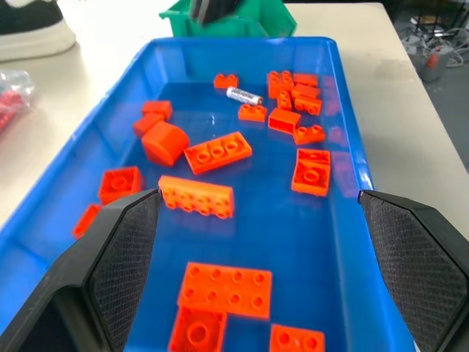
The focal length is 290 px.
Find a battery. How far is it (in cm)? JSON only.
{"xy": [243, 97], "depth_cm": 33.1}
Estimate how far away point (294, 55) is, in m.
0.341
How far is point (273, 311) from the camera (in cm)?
19.0
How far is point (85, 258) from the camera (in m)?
0.060
